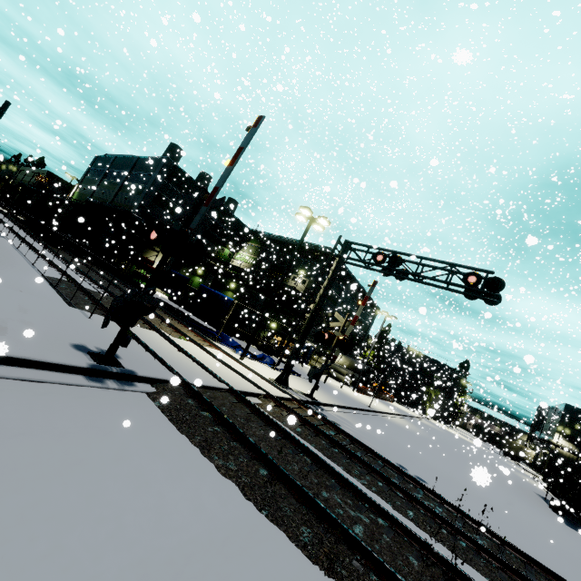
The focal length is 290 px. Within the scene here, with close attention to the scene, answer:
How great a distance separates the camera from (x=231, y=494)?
16.4ft

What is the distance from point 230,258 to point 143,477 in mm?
43194

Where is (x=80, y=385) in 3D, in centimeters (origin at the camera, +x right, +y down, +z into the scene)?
(-436, 197, 603)

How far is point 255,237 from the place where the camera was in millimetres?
46031

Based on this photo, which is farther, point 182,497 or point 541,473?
point 541,473

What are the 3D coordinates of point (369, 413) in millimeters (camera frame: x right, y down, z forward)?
(6430, 9957, 23516)

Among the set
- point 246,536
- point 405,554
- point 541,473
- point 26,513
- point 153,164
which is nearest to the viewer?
point 26,513

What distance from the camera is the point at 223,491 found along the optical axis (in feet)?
16.3

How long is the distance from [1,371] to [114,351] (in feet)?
7.37

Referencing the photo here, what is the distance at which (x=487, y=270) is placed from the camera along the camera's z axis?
12.3m

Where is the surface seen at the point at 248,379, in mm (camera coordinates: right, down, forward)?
(-1838, 3893, 12648)

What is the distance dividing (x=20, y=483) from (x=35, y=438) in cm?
94

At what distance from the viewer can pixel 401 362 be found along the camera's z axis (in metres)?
68.7

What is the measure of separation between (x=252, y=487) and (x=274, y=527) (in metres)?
0.85

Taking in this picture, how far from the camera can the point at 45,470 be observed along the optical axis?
12.0 ft

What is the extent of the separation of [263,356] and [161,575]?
61.8 feet

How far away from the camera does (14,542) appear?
2732 millimetres

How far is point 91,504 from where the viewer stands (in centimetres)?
351

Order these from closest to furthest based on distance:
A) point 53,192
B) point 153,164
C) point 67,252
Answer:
point 67,252 < point 153,164 < point 53,192

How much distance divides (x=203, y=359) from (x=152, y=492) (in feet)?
28.2

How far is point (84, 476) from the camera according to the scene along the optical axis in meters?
3.88

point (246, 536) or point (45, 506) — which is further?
point (246, 536)
